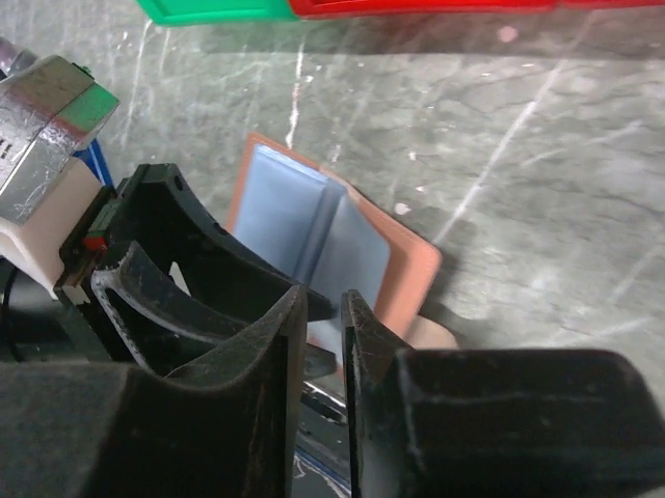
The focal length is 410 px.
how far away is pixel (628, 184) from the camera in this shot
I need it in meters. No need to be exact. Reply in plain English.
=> Pixel (628, 184) appears at a camera distance of 0.16 meters.
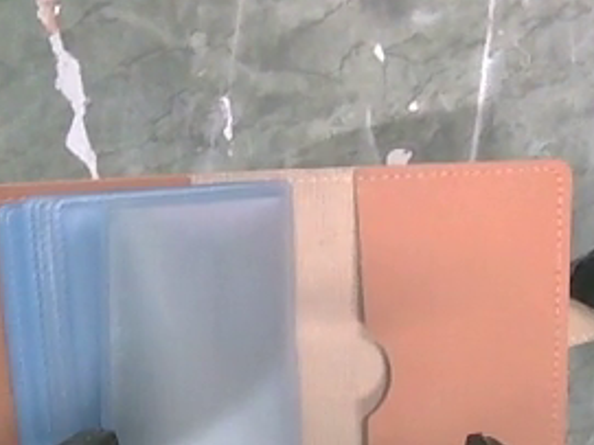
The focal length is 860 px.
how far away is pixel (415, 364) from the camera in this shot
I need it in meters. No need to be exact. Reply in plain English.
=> Pixel (415, 364) appears at a camera distance of 0.22 meters.
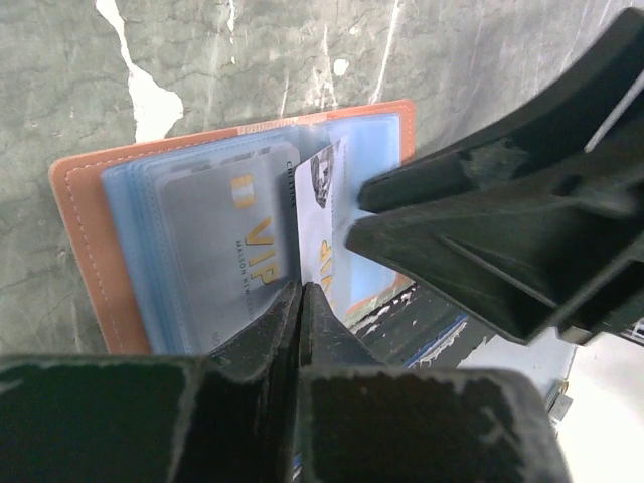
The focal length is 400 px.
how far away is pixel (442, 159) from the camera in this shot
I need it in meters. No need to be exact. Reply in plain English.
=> Pixel (442, 159) appears at a camera distance of 0.16 meters.
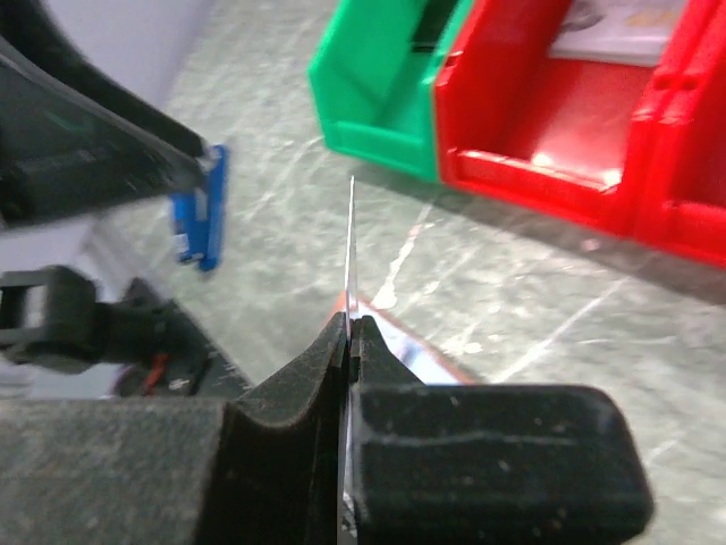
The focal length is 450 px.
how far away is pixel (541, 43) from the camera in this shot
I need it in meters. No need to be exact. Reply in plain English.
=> Pixel (541, 43) appears at a camera distance of 0.30 meters.
